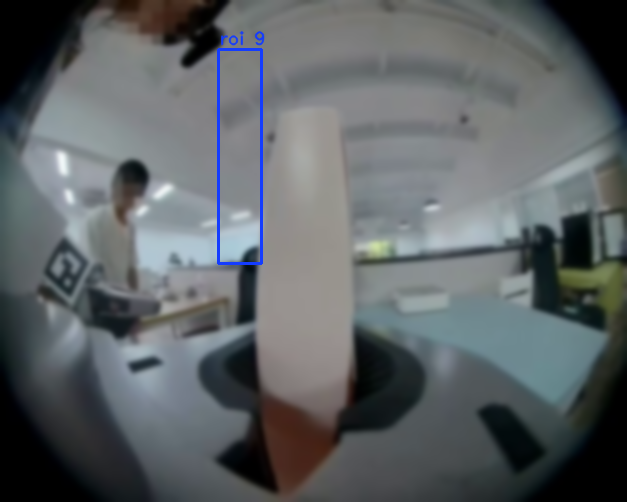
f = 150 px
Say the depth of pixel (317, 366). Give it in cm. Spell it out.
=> six centimetres
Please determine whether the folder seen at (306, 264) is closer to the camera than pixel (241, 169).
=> yes
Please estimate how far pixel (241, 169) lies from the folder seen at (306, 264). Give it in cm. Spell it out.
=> three hundred sixty-seven centimetres
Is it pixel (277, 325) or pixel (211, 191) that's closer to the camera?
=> pixel (277, 325)
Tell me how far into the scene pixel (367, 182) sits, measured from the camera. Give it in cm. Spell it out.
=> four hundred thirty-seven centimetres
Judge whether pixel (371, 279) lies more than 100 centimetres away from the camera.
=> no
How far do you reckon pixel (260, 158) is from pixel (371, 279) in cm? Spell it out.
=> three hundred ninety-two centimetres
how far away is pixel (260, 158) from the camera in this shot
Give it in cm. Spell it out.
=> three hundred thirty-four centimetres
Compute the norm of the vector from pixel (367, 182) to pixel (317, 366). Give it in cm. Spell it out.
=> five hundred twelve centimetres
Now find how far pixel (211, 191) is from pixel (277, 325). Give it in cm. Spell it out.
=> three hundred six centimetres
